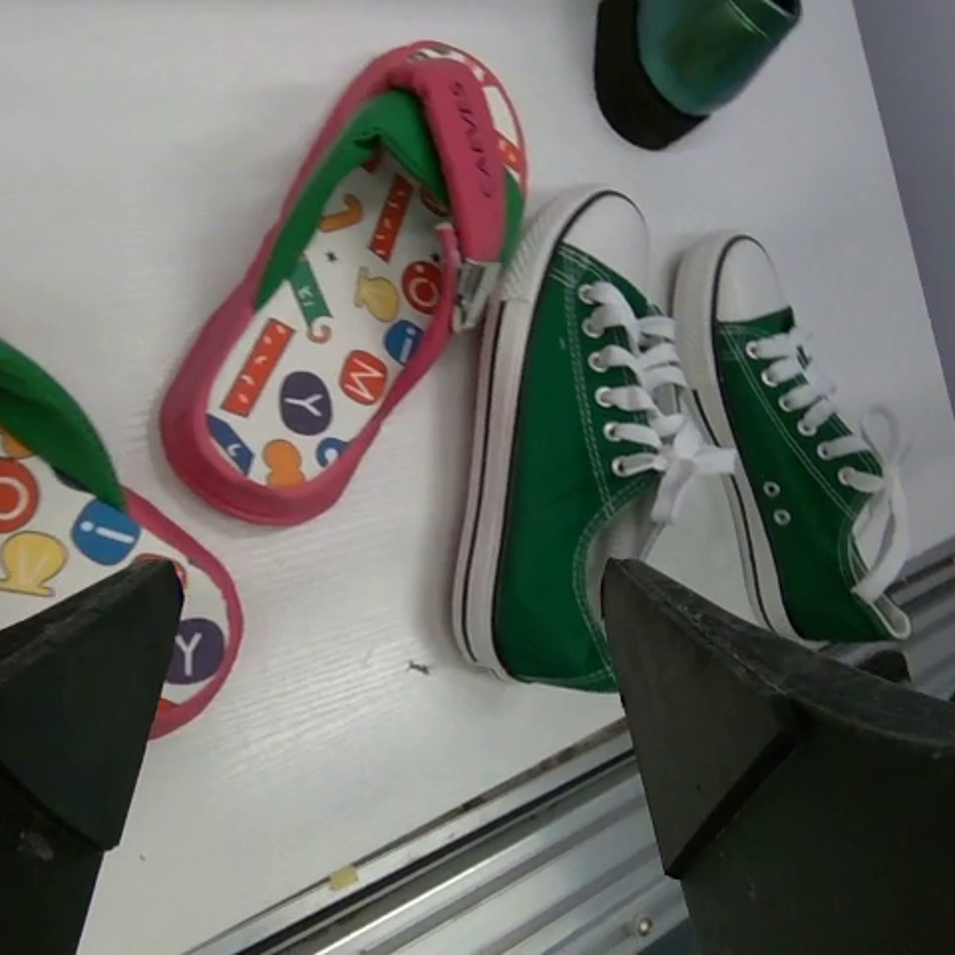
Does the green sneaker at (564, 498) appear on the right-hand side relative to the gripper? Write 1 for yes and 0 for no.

1

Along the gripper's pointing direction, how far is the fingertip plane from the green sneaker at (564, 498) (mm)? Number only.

141

